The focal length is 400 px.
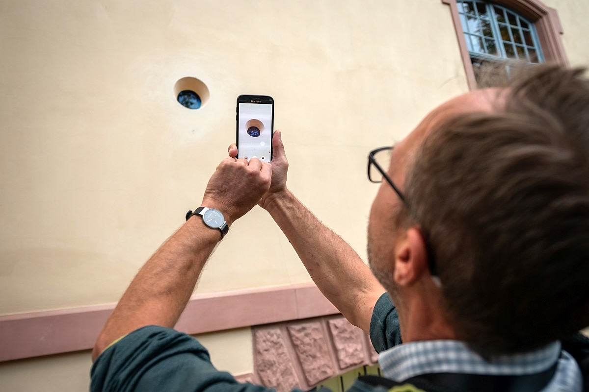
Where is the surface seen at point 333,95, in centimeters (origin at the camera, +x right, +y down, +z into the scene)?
(32, -84, 336)

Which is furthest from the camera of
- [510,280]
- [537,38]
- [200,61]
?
[537,38]

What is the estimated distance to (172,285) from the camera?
95cm

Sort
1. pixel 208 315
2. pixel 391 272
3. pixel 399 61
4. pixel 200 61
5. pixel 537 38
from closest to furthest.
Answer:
pixel 391 272 < pixel 208 315 < pixel 200 61 < pixel 399 61 < pixel 537 38

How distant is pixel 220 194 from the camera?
3.94 ft

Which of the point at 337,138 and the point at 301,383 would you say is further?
the point at 337,138

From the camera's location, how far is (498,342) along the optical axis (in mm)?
698

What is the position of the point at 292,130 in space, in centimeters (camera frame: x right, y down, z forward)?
(-2, -51, 313)

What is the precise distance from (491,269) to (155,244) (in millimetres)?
2226

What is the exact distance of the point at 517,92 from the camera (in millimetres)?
742

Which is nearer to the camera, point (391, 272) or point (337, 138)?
point (391, 272)

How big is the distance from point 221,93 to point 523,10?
14.3 feet

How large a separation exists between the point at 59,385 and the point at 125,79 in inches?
73.7

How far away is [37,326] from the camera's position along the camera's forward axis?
2084 mm

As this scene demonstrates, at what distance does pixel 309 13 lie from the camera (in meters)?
3.45

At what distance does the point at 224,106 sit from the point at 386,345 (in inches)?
86.5

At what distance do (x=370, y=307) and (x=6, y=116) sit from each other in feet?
7.62

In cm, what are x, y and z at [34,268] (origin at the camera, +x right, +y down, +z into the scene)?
(-143, 40, 222)

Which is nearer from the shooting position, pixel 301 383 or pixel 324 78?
pixel 301 383

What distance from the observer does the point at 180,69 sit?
2861 millimetres

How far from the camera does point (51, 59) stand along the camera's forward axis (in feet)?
8.29

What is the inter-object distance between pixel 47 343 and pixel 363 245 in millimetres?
2169

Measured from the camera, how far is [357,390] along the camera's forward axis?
2.41 ft
